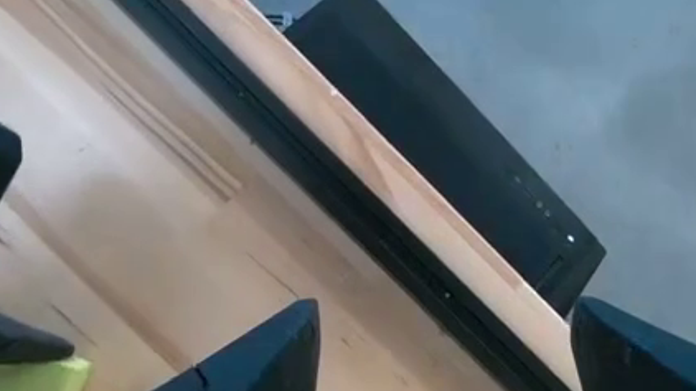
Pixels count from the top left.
Distance of the spot at pixel <436, 106> from the lens? -> ~23.8 inches
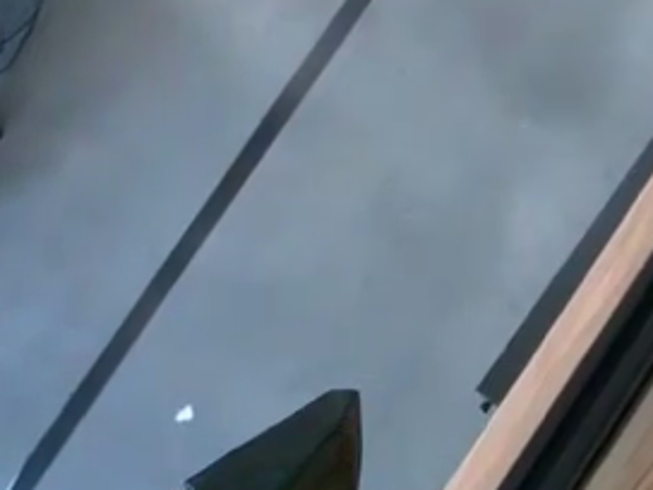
Distance of the spot at pixel <94, 347> from the lens? -> ~76.2 inches
